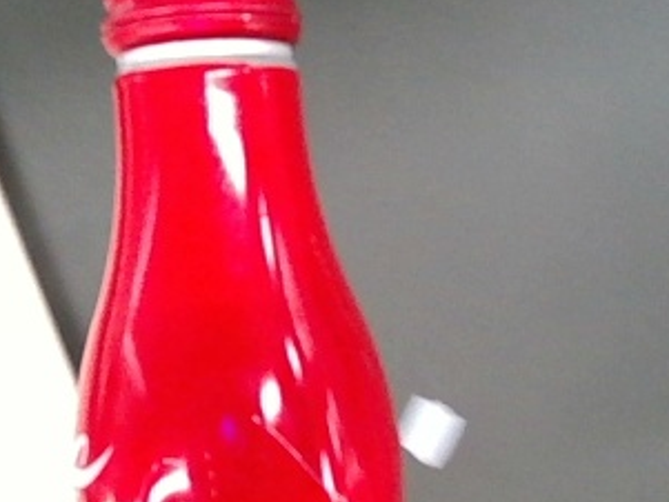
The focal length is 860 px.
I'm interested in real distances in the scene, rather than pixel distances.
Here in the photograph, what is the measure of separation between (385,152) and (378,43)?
4.9cm

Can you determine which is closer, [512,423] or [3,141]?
[3,141]

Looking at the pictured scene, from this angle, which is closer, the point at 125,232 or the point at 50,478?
the point at 125,232

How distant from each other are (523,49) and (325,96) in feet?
0.305

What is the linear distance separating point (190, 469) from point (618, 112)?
13.75 inches

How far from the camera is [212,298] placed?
0.116 m

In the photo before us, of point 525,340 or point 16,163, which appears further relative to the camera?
point 525,340

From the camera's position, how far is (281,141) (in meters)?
0.122

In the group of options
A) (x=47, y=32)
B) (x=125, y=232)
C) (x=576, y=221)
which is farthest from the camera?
(x=576, y=221)

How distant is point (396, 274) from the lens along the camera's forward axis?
42.0 centimetres

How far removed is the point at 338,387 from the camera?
12.0 centimetres

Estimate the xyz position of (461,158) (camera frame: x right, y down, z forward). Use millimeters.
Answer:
(59, -43, 413)

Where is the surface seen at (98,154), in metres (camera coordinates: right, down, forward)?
(-0.110, -0.045, 0.404)

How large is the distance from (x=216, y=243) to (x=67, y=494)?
0.353m

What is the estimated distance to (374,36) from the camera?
1.320 ft

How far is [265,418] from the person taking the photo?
0.375 ft

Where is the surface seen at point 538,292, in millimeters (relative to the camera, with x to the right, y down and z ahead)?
(100, 21, 425)

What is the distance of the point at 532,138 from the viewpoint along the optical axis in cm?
41.3

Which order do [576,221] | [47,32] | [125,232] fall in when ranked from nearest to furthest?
1. [125,232]
2. [47,32]
3. [576,221]

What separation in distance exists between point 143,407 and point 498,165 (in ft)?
1.057

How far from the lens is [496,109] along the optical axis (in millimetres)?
410

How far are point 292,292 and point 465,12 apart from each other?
1.024 feet

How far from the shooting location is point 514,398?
0.432m
